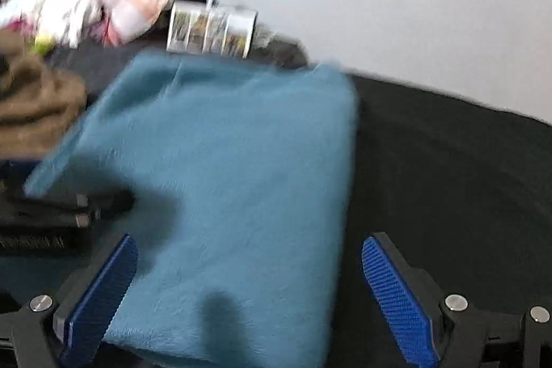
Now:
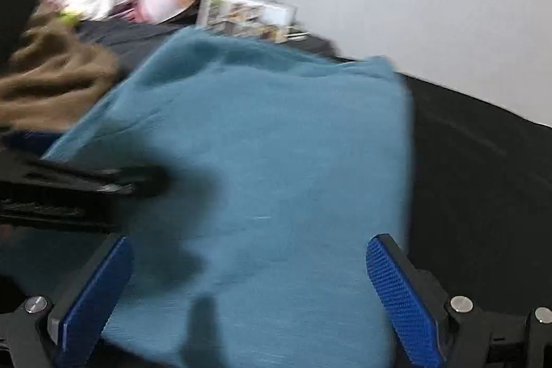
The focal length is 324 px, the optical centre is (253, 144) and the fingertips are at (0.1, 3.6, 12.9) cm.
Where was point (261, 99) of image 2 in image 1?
[213, 117]
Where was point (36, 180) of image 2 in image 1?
[22, 218]
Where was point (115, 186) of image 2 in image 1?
[85, 220]
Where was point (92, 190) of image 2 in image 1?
[67, 225]
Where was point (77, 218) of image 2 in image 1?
[57, 247]
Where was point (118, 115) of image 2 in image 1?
[86, 145]
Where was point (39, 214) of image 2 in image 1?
[25, 247]
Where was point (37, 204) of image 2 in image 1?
[23, 237]
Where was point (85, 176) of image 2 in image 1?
[62, 209]
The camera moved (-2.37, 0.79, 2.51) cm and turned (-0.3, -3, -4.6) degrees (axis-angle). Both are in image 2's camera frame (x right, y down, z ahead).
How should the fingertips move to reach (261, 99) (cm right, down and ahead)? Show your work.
In image 1: (213, 117)
Lens distortion: small
With the camera's turn undone = (213, 117) rotated by (0.3, 3, 4.6) degrees = (232, 113)
Disparity in x = 232 - 261 = -29 px
Pixels from centre = 232 - 253 = -21 px
Depth = (focal length * move right - pixels from centre * move ahead) / disparity = (324 * (-2.37) - (-21) * 2.51) / (-29) = (-767.88 - (-52.71)) / (-29) = -715.17 / (-29) = 24.7 cm
Right of the camera = (x - centre x) * depth / focal length = (261 - 253) * 24.7 / 324 = 0.6 cm
Down from the camera = (y - centre y) * depth / focal length = (99 - 144) * 24.7 / 324 = -3.4 cm
Offset = (right, down, depth) - fingertips = (0.6, -3.4, 24.7) - (0.1, 3.6, 12.9) = (0.5, -7.0, 11.8) cm
Between the fingers? no
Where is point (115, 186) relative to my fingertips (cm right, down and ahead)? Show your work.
In image 1: (85, 220)
Lens distortion: too large to triangulate
Depth by eye: about 13.9 cm
Right of the camera: about -6.4 cm
Down from the camera: about 1.9 cm
Offset = (right, down, depth) - fingertips = (-6.4, 1.9, 13.9) - (0.1, 3.6, 12.9) = (-6.5, -1.7, 1.0) cm
Between the fingers? no
